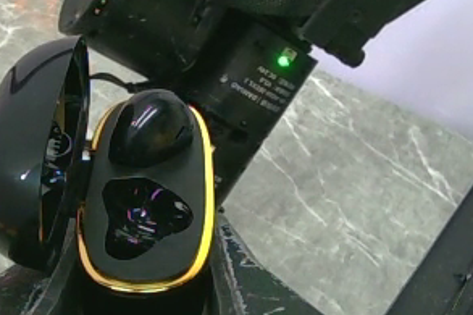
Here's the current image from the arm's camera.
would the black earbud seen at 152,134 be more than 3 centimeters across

Nope

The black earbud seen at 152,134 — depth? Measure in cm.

The depth is 12.0 centimeters.

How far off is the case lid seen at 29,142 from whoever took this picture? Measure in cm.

Approximately 9.8 centimeters.

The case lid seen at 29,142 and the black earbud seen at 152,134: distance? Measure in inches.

approx 1.1 inches

